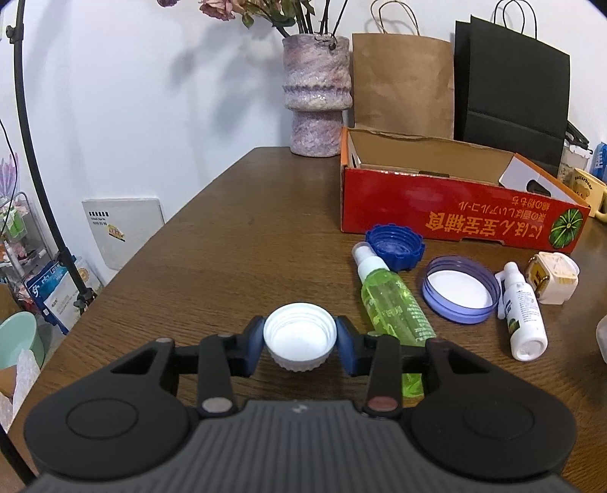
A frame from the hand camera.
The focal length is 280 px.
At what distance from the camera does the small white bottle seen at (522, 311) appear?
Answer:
15.3 cm.
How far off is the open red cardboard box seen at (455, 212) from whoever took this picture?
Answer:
25.2 cm.
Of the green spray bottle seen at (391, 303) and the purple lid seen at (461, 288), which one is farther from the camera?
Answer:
The purple lid.
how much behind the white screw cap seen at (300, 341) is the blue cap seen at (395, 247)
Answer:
11.3 cm.
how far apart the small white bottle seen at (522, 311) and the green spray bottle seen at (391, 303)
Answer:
10.5 cm.
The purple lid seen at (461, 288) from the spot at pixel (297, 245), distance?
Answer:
15.7 cm.
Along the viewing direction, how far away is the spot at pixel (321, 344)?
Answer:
13.0 cm.
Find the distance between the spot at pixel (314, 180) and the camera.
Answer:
41.8 cm.
